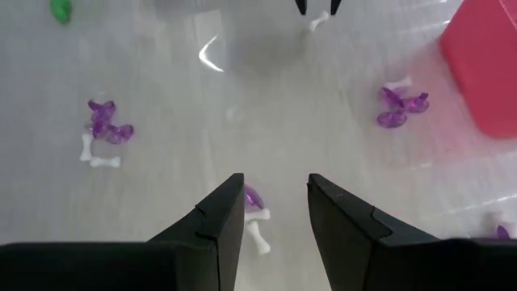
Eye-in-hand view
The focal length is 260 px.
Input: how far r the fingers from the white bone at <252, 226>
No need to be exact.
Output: approx. 11 centimetres
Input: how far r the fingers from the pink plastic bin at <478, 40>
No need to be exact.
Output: approx. 20 centimetres
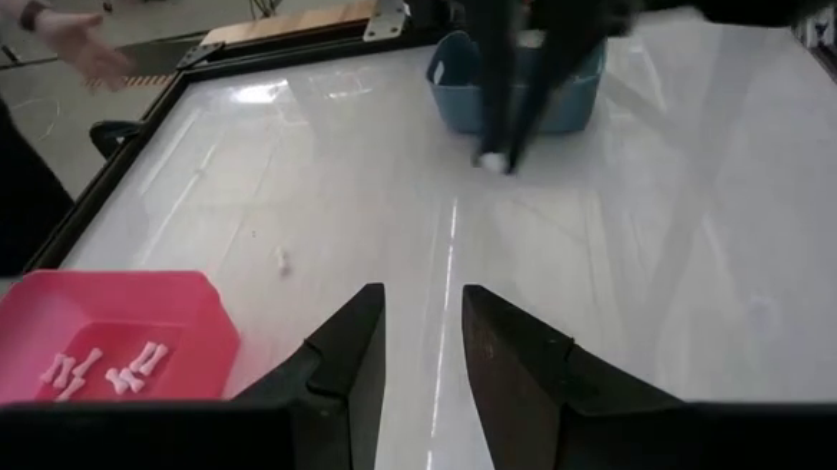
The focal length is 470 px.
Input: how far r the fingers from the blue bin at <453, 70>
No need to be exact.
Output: approx. 41 centimetres
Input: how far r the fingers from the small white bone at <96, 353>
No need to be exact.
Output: approx. 37 centimetres
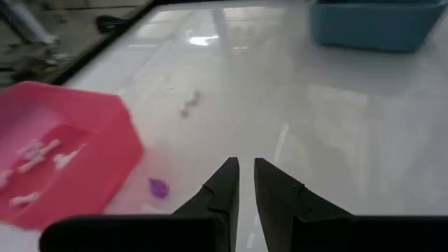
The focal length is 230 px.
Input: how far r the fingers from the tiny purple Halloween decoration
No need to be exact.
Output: approx. 13 centimetres
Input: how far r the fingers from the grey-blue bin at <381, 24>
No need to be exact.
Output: approx. 26 centimetres
